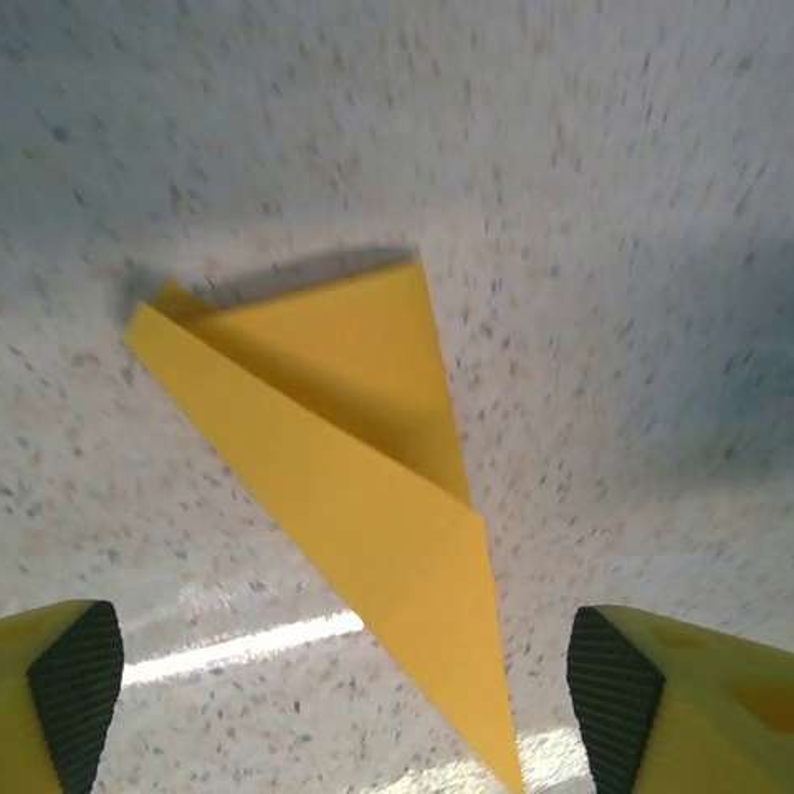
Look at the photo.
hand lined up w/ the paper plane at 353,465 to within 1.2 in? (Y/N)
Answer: Y
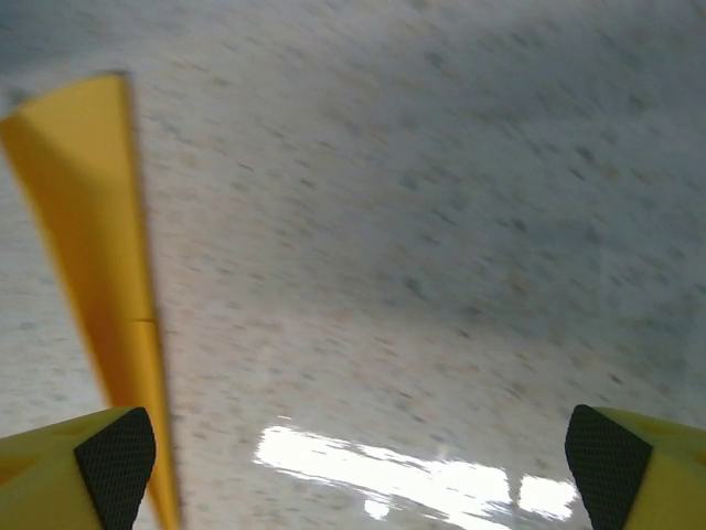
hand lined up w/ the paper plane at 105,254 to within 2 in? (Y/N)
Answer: N
